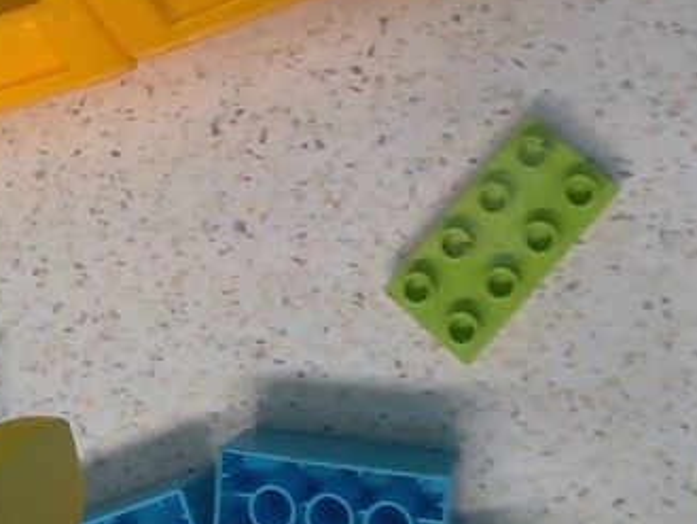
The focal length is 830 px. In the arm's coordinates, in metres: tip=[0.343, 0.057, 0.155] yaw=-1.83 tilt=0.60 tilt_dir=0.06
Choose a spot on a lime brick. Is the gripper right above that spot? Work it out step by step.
Lime brick: pixel (503, 236)
Where the gripper would land: (495, 329)
Error right in the picture ≈ 0.003 m
Error up in the picture ≈ 0.025 m
Picture right, in the arm's axes = (cos(yaw), sin(yaw)) = (cos(-1.83), sin(-1.83)) = (-0.256, -0.967)
Picture up, in the arm's axes = (-sin(yaw), cos(yaw)) = (0.967, -0.256)
Move = error right * picture right + error up * picture up = 0.003 * (-0.256, -0.967) + 0.025 * (0.967, -0.256) = (0.023, -0.009) m
Target = tip + move = (0.343, 0.057) + (0.023, -0.009) = (0.366, 0.048) m
Distance to move = sqrt(0.023^2 + (-0.009)^2) = 0.025 m
Lined up (within 0.02 m)? 0.025 >= 0.02, so no
